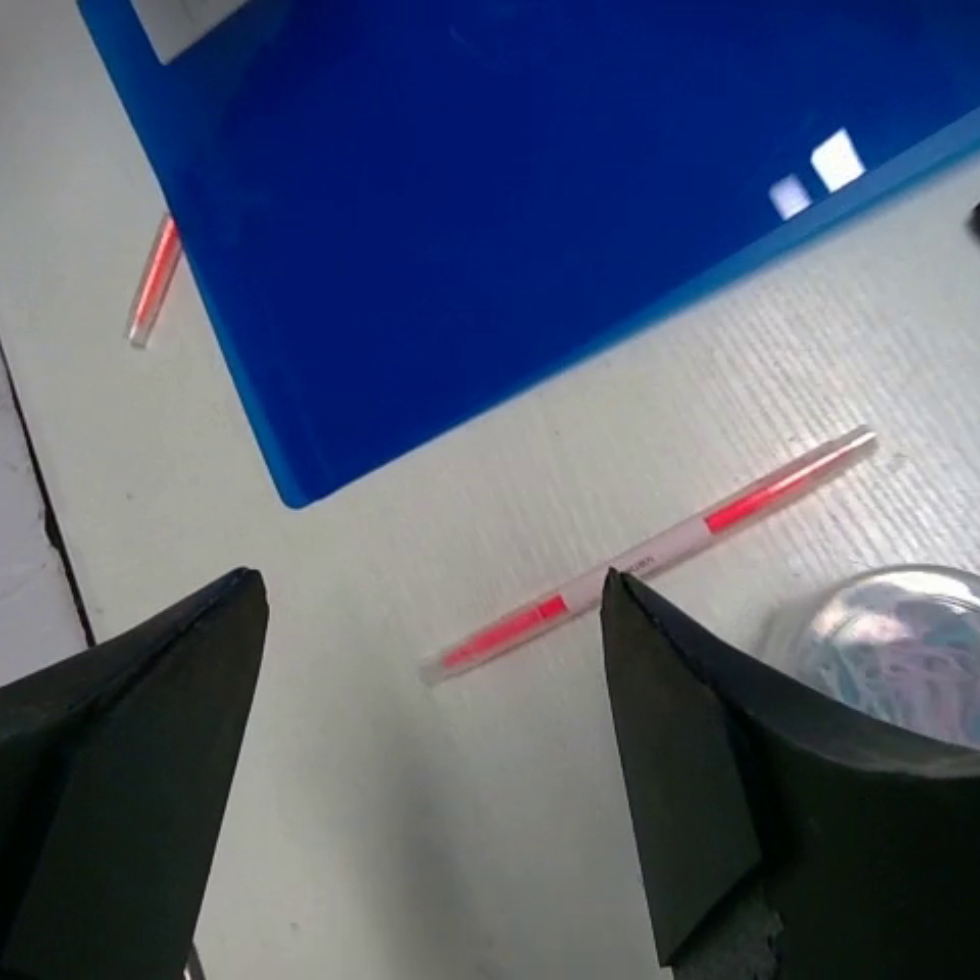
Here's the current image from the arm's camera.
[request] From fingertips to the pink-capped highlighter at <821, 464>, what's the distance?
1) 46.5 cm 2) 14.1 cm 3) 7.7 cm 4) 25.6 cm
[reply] 2
